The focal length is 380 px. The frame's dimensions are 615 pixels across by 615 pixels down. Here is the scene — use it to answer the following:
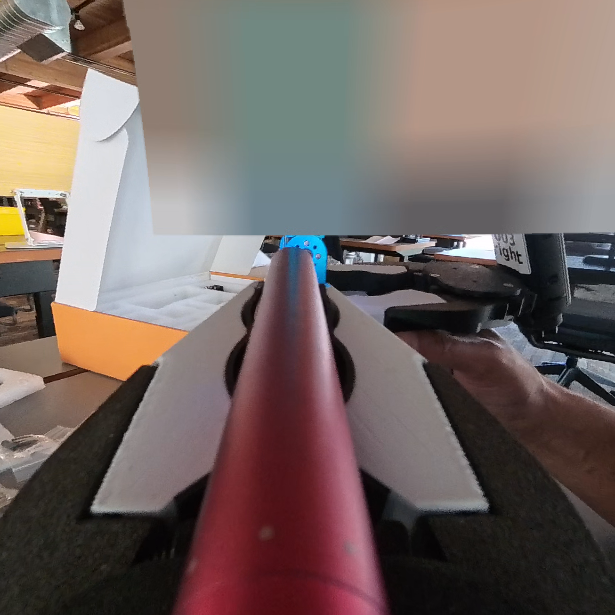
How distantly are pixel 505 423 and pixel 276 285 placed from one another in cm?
22.3

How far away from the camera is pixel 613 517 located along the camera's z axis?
0.838 ft

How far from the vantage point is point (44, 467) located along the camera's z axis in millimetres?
67

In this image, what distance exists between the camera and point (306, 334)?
9.2cm

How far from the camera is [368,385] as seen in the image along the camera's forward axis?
0.087 m

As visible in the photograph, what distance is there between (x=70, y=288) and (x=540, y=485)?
1.760 ft

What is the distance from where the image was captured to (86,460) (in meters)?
0.068

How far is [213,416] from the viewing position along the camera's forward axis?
77 mm

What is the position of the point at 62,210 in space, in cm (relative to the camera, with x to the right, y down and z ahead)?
(-125.3, -48.5, 192.1)

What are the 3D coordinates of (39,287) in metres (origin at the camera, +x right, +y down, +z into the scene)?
(-0.835, -0.056, 1.155)

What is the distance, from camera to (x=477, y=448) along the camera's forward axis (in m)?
0.073

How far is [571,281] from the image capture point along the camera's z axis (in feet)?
6.159

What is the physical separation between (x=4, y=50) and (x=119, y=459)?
6.088 meters

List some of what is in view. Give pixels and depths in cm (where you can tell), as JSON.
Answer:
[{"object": "orange-and-white box", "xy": [119, 340], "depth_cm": 45.5}, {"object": "blue perforated disc", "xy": [308, 244]}, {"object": "long red tube", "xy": [285, 482], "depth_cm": 5.4}]
